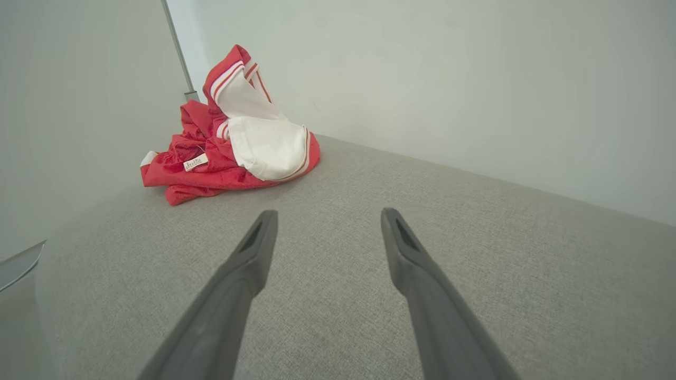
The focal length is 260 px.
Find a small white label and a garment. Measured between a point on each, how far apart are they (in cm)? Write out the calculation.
Small white label: pixel (200, 160), depth: about 34.8 cm
Garment: pixel (240, 149), depth: about 33.9 cm
Gap across the image: about 5.9 cm
Depth gap = 34.8 - 33.9 = 0.9 cm
Straight-line distance = sqrt(gap across the image^2 + depth gap^2) = sqrt(5.9^2 + 0.9^2) = 6.0 cm
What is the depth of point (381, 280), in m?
0.21
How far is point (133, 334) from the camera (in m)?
0.21
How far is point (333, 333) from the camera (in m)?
0.18
